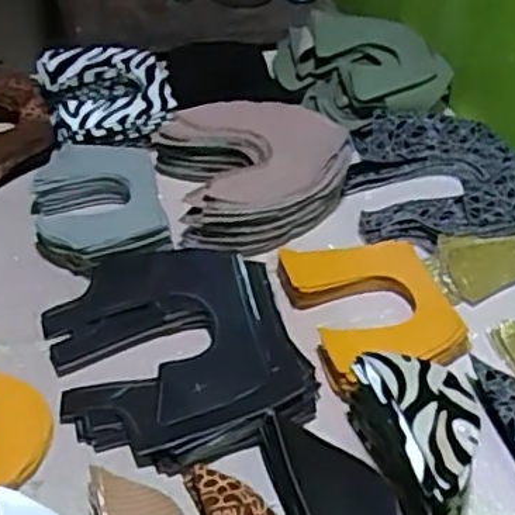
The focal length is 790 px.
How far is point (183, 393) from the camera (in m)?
0.636
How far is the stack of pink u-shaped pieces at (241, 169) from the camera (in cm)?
80.1
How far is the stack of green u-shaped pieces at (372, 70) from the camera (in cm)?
91.8
